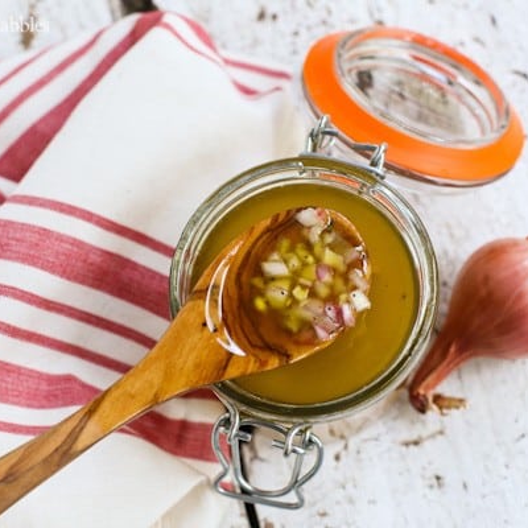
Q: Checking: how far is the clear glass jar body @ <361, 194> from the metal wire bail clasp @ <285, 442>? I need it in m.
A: Roughly 0.10 m.
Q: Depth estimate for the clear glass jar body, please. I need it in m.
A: Roughly 0.49 m.
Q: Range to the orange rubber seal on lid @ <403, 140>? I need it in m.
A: Roughly 0.52 m.
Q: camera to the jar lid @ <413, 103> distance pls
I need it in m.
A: Roughly 0.57 m.
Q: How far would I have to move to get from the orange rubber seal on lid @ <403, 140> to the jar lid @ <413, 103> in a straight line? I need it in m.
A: Roughly 0.06 m.
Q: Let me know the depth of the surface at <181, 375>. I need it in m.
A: Roughly 0.47 m.
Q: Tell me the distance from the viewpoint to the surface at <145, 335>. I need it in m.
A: Roughly 0.52 m.
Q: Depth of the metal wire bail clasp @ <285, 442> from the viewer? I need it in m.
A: Roughly 0.47 m.
